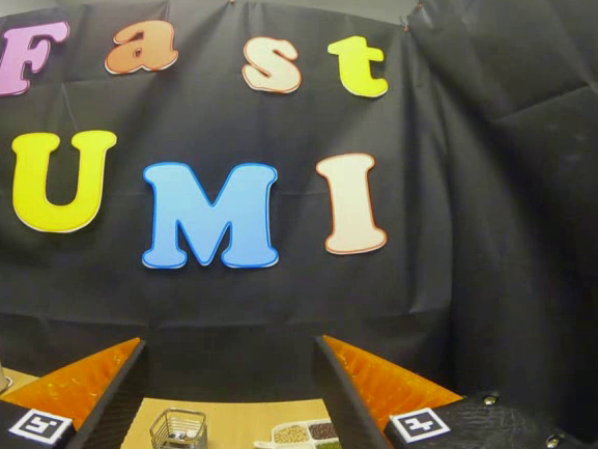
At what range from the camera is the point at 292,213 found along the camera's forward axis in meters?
0.859

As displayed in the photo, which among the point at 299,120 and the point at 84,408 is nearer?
the point at 84,408

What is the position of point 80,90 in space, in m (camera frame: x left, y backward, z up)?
(0.620, -0.765, 0.450)

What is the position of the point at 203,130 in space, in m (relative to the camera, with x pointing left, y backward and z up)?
(0.244, -0.833, 0.285)

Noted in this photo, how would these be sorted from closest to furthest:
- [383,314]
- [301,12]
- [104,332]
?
[104,332] < [383,314] < [301,12]

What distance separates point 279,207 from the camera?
85.3 centimetres

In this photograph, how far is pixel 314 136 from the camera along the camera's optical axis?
90.8 centimetres

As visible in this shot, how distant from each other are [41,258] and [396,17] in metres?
1.814

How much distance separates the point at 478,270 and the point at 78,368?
0.885 metres

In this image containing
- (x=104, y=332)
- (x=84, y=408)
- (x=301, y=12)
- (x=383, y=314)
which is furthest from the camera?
(x=301, y=12)

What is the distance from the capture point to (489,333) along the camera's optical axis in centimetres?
70.5

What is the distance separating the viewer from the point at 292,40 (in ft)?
3.131

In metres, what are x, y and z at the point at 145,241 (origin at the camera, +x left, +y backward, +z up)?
(0.369, -0.764, -0.049)

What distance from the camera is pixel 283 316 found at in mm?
812

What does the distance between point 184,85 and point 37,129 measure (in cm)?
46.1

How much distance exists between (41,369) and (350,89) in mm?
1302

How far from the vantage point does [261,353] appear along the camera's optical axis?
0.789 meters

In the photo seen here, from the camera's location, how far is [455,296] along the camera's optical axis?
2.853ft

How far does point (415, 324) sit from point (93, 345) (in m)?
0.843

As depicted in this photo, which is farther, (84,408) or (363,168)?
(363,168)

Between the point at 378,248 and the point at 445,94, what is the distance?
1.915 feet

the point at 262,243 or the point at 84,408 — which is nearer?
the point at 84,408

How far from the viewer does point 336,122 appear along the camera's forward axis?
931 millimetres
